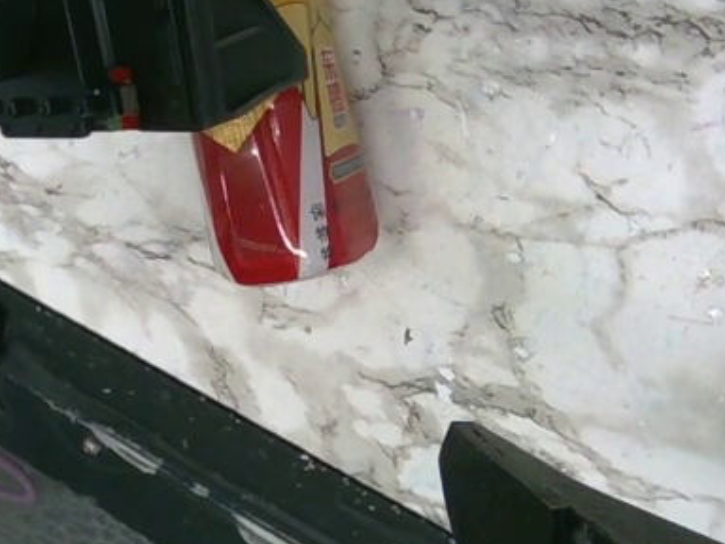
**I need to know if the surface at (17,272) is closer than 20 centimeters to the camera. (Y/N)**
N

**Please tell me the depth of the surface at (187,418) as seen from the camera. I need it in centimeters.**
Roughly 47.9 centimeters

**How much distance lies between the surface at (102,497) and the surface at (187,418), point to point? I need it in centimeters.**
Roughly 10.5 centimeters

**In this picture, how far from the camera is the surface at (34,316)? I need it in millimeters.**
Roughly 498 millimeters

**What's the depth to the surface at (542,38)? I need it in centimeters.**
Roughly 35.0 centimeters

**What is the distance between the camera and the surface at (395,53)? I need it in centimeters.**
Roughly 37.1 centimeters

